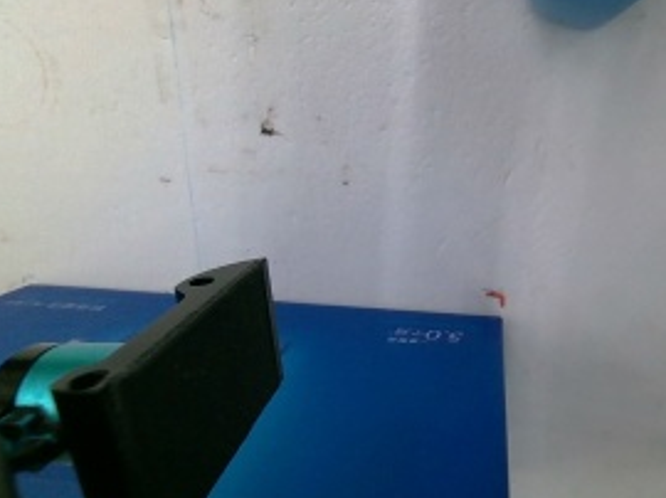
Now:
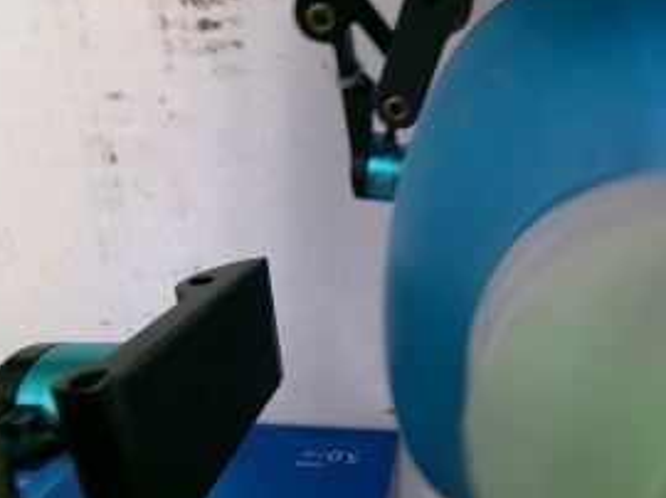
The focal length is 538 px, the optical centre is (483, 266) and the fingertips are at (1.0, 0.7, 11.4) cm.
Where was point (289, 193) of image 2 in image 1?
[383, 13]
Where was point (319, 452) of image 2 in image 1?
[414, 330]
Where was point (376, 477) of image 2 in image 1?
[486, 357]
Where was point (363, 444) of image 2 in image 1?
[465, 326]
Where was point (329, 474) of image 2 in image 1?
[429, 351]
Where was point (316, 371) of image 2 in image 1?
[406, 242]
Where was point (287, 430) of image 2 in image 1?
[371, 311]
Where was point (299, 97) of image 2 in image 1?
out of view
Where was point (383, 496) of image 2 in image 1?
[499, 376]
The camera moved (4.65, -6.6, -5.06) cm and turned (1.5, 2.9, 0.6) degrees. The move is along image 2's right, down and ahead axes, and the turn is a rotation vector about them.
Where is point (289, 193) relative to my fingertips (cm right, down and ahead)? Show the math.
Match in image 1: (383, 13)
Lens distortion: small
Corrected for the turn = (383, 13) rotated by (-1.5, -2.9, -0.6) degrees = (353, 29)
Shift in y = 29 - 193 = -164 px
Pixels from centre = 29 - 266 = -237 px
Depth = (focal length · move down - pixels from centre · move ahead) / shift = (538 · (-6.6) - (-237) · (-5.06)) / (-164) = (-3550.8 - 1199.22) / (-164) = -4750.02 / (-164) = 29.0 cm
Right of the camera = (x - centre x) · depth / focal length = (289 - 483) · 29.0 / 538 = -10.5 cm
Down from the camera = (y - centre y) · depth / focal length = (193 - 266) · 29.0 / 538 = -3.9 cm
Offset = (right, down, depth) - fingertips = (-10.5, -3.9, 29.0) - (1.0, 0.7, 11.4) = (-11.5, -4.6, 17.6) cm
If I closed now, would that point be between the fingertips? no
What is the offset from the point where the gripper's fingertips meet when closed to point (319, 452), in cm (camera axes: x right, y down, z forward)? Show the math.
Match in image 1: (414, 330)
Lens distortion: small
Corrected for the turn = (414, 330) rotated by (-1.5, -2.9, -0.6) degrees = (387, 346)
Shift in y = 346 - 452 = -106 px
Pixels from centre = 346 - 266 = 80 px
Depth = (focal length · move down - pixels from centre · move ahead) / shift = (538 · (-6.6) - 80 · (-5.06)) / (-106) = (-3550.8 - (-404.8)) / (-106) = -3146 / (-106) = 29.7 cm
Right of the camera = (x - centre x) · depth / focal length = (319 - 483) · 29.7 / 538 = -9.1 cm
Down from the camera = (y - centre y) · depth / focal length = (452 - 266) · 29.7 / 538 = 10.3 cm
Offset = (right, down, depth) - fingertips = (-9.1, 10.3, 29.7) - (1.0, 0.7, 11.4) = (-10.1, 9.6, 18.3) cm
If I closed now, would that point be between the fingertips? no
